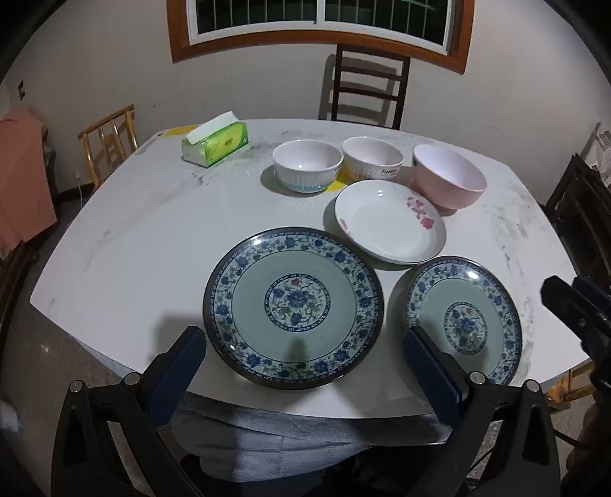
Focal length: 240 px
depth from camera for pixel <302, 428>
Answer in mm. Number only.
215

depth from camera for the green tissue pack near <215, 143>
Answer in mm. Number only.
428

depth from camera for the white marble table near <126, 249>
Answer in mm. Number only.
313

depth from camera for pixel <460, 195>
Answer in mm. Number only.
301

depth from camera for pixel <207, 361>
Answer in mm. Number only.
221

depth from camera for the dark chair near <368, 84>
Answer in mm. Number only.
916

